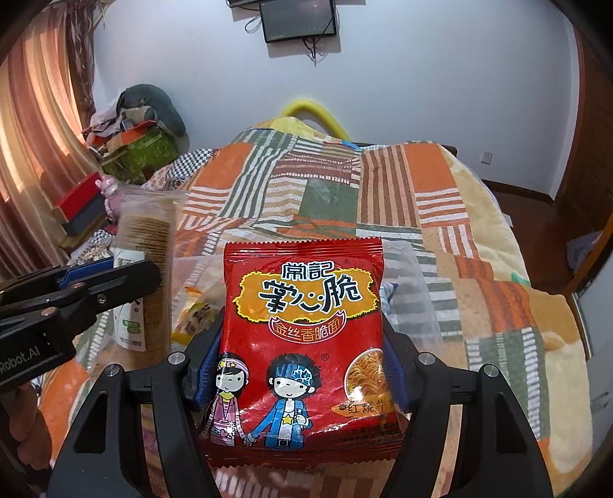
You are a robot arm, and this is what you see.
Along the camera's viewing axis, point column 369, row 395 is 7.1 centimeters out.
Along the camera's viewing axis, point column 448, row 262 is 29.0 centimeters out.
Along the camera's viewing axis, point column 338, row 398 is 7.1 centimeters out.
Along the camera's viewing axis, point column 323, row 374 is 7.8 centimeters out.
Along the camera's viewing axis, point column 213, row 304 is 18.1 centimeters out.
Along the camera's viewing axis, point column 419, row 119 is 114.9 centimeters out.
